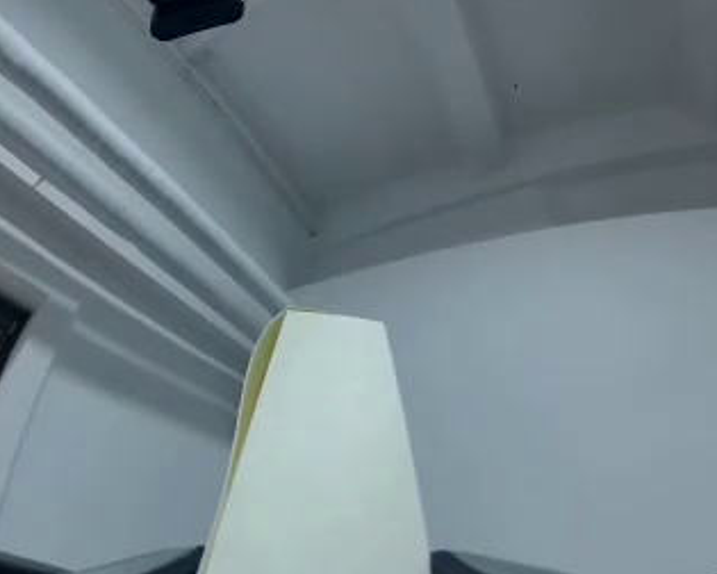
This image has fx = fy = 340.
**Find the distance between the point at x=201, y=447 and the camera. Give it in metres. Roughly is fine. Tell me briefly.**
Measured from the camera, the point at x=201, y=447 is 1.3m away.

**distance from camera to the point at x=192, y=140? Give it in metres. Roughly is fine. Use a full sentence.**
The photo places the point at x=192, y=140 at a depth of 1.7m.

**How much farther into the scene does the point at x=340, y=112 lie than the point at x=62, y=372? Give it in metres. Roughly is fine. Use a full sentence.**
Behind the point at x=62, y=372, at a greater camera distance, sits the point at x=340, y=112, by 1.2m.

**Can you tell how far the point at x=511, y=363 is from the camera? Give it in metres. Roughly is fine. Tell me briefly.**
From the lens, the point at x=511, y=363 is about 1.2m away.

